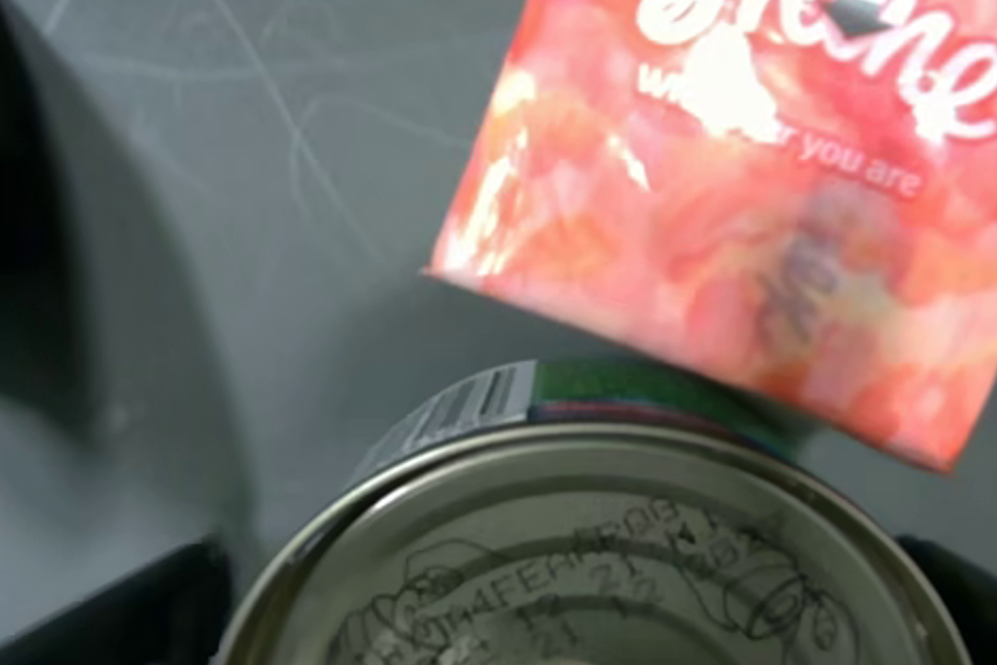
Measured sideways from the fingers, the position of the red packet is 0.018 m right.
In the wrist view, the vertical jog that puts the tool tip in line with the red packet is 0.058 m up.
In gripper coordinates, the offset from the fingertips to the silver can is 0.003 m right, 0.025 m up and 0.022 m back.
